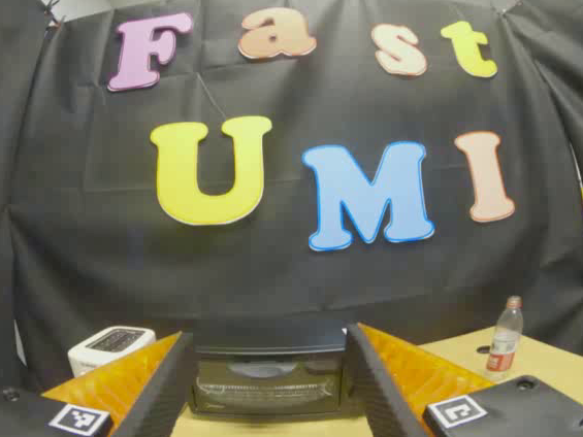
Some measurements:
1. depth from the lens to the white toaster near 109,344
0.594 m.
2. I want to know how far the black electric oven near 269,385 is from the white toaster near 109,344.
0.356 m.
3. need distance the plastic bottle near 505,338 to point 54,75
1.666 m.
